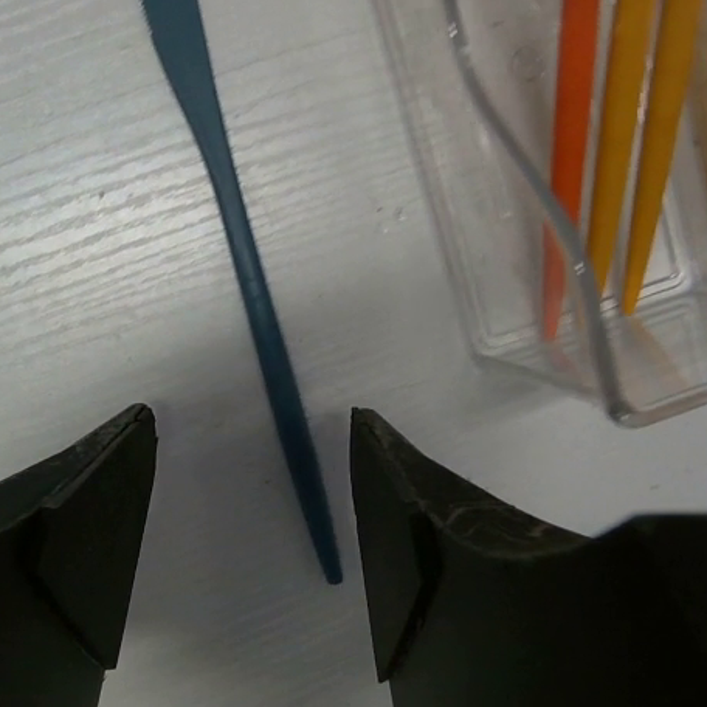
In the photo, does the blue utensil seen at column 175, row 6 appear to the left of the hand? Yes
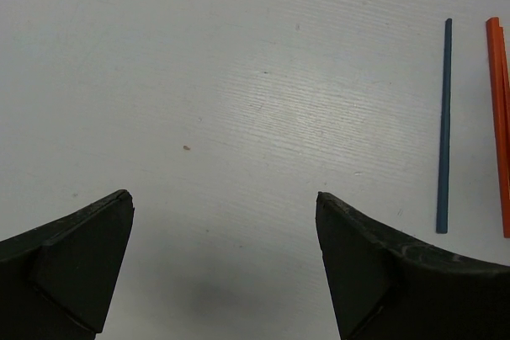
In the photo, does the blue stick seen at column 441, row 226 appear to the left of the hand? No
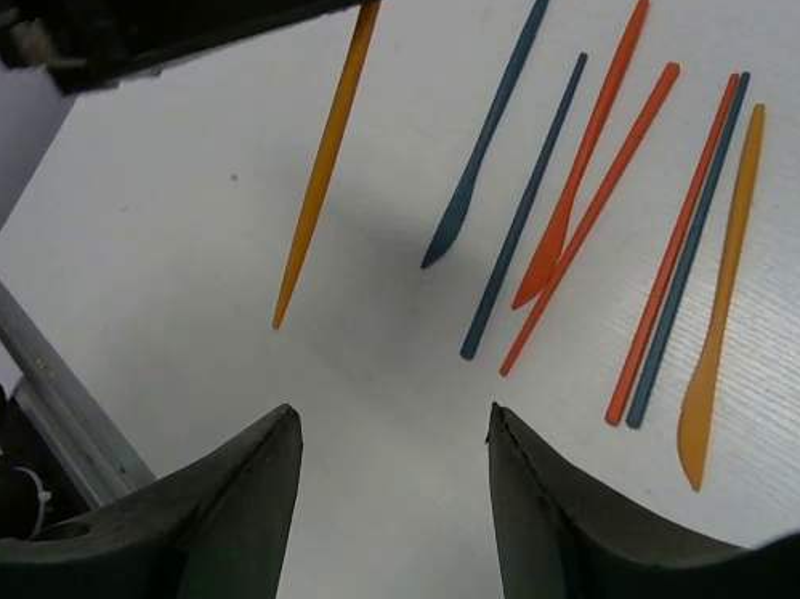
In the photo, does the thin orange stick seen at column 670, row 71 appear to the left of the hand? No
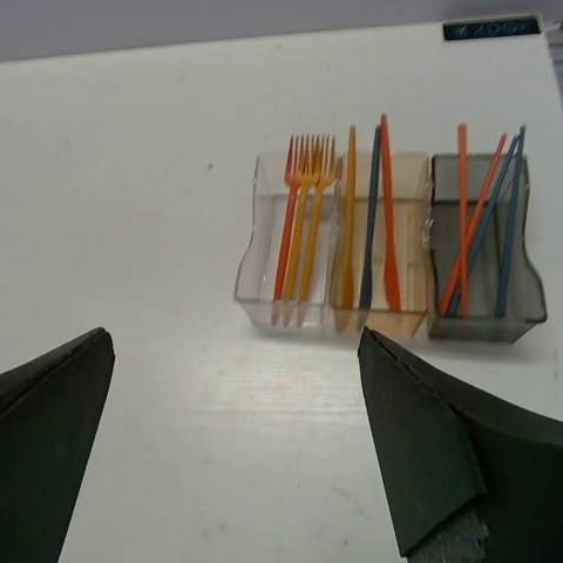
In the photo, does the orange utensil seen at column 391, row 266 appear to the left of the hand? No
